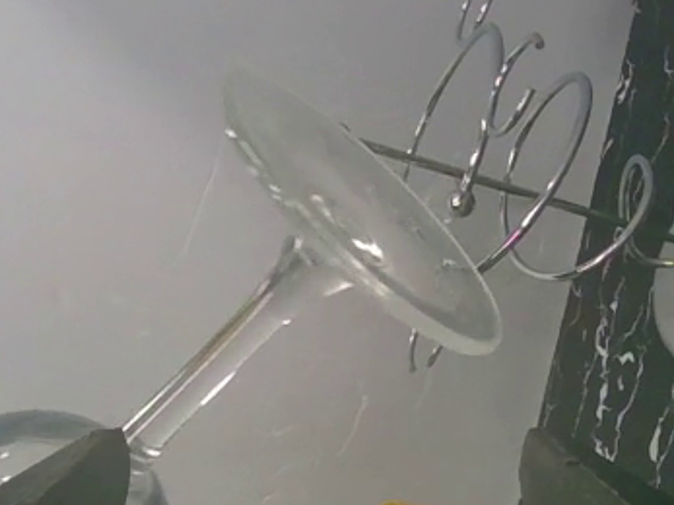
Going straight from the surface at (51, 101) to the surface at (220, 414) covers 28.6 centimetres.
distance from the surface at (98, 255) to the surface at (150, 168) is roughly 8.3 centimetres
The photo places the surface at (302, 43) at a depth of 73.7 centimetres.
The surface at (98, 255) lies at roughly 67.8 centimetres from the camera.
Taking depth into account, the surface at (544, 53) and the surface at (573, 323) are 26.4 centimetres apart.
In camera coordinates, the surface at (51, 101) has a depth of 66.9 centimetres.
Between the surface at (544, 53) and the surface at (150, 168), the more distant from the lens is the surface at (544, 53).
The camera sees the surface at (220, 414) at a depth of 70.9 centimetres.
